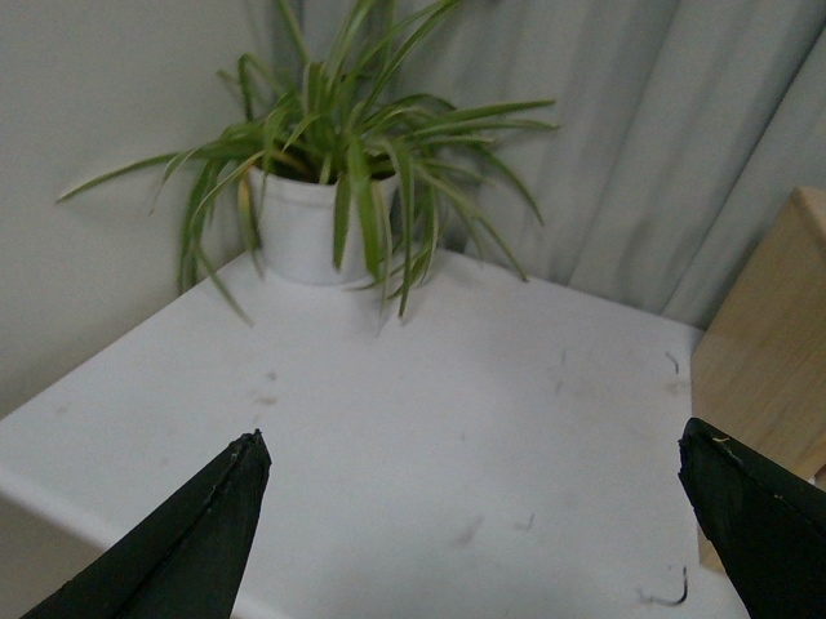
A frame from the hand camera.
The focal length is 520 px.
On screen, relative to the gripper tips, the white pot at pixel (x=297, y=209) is higher.
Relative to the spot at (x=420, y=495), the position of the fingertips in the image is higher.
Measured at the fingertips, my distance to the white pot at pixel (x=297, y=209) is 447 mm.
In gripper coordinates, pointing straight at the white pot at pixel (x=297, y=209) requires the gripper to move down.
